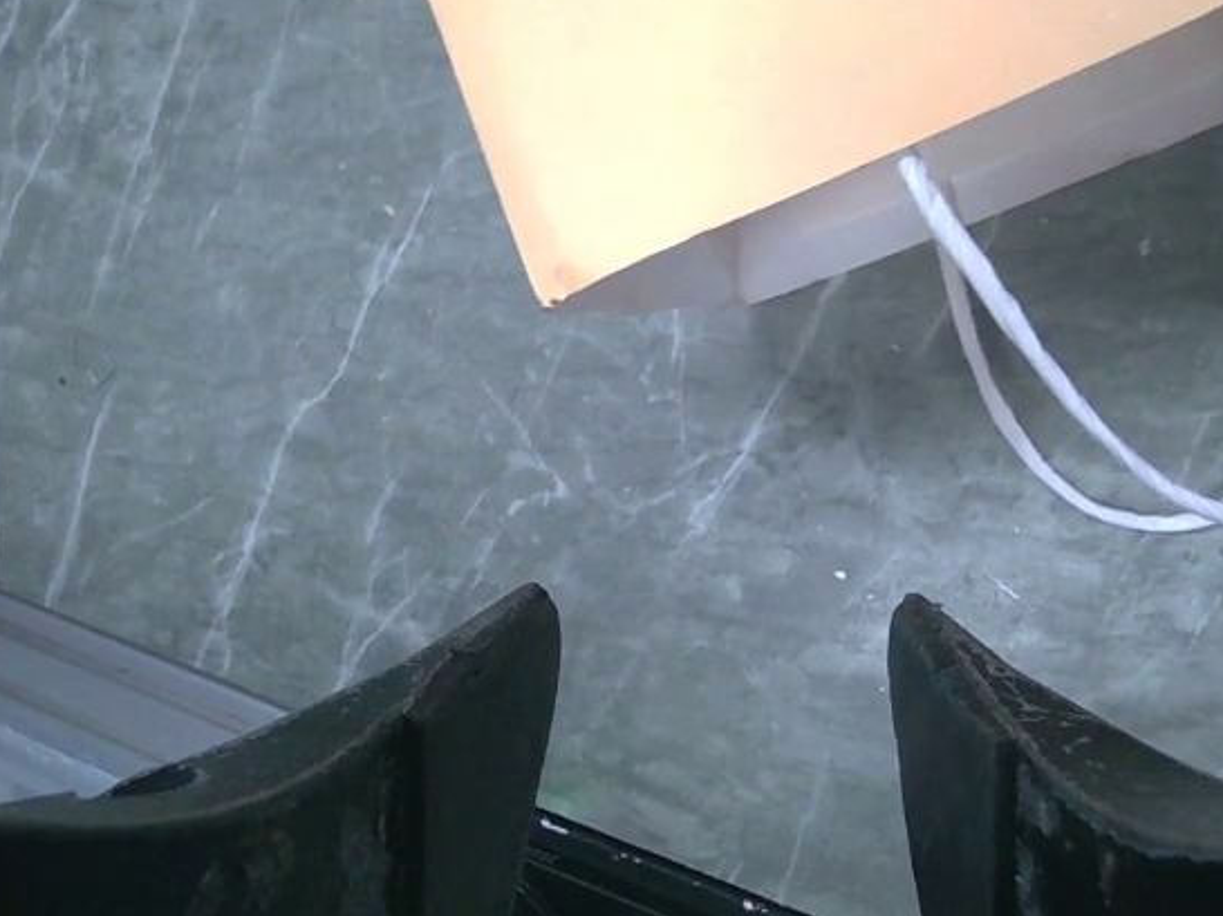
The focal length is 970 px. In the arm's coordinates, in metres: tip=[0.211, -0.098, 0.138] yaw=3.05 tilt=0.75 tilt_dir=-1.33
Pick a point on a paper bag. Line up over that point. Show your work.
Paper bag: pixel (704, 86)
Where the gripper would land: (877, 471)
Gap right in the picture ≈ -0.007 m
Gap up in the picture ≈ 0.080 m
Picture right, in the arm's axes = (cos(yaw), sin(yaw)) = (cos(3.05), sin(3.05)) = (-0.996, 0.091)
Picture up, in the arm's axes = (-sin(yaw), cos(yaw)) = (-0.091, -0.996)
Move = gap right * picture right + gap up * picture up = -0.007 * (-0.996, 0.091) + 0.080 * (-0.091, -0.996) = (0.000, -0.080) m
Target = tip + move = (0.211, -0.098) + (0.000, -0.080) = (0.211, -0.178) m
Distance to move = sqrt(0.000^2 + (-0.080)^2) = 0.080 m
Lined up to begin with (within 0.02 m)? 0.080 >= 0.02, so no
